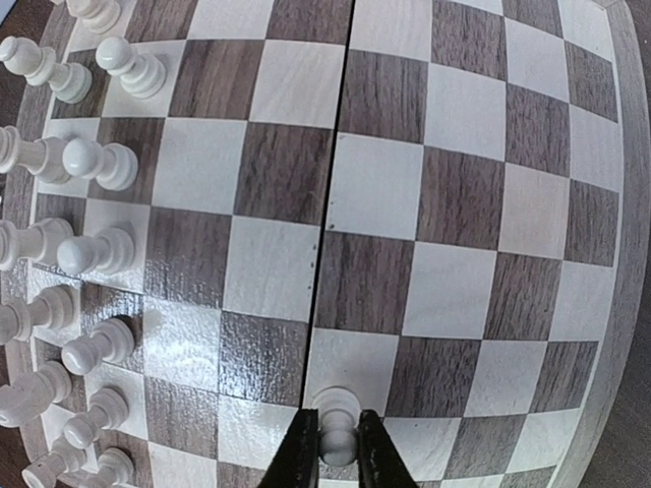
What distance is there between the spot at pixel (177, 373) and the spot at pixel (321, 176)? (in cm) Round it. Format: JSON

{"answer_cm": 8}

What distance is there between the spot at pixel (260, 138) and the spot at pixel (73, 439)? (in cm) Round it. Format: JSON

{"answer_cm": 12}

What distance is there between the spot at pixel (428, 160) and the spot at pixel (185, 79)? (in cm) Round it. Format: JSON

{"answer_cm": 9}

How far is the spot at pixel (300, 36) from me, looking through this camera? (in cm) Round it. Format: JSON

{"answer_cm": 10}

